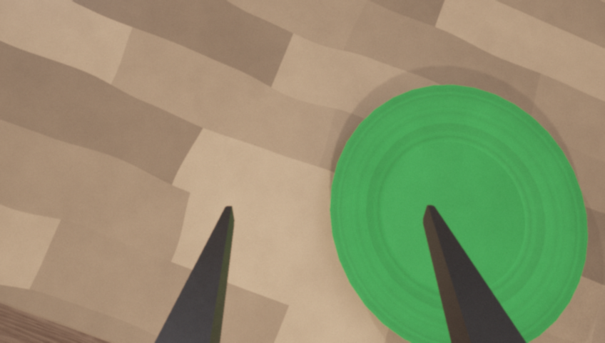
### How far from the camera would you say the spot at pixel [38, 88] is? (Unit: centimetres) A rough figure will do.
37 centimetres or so.

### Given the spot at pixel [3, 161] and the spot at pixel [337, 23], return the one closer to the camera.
The spot at pixel [3, 161] sits closer.

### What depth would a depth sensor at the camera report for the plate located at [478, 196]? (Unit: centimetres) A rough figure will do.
The depth is 40 centimetres.

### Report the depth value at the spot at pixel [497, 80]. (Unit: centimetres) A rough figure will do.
Roughly 43 centimetres.

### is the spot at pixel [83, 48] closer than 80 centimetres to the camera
yes

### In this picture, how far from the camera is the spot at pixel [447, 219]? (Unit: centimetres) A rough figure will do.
It's 39 centimetres away.

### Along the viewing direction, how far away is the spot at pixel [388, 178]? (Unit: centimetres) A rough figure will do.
39 centimetres or so.

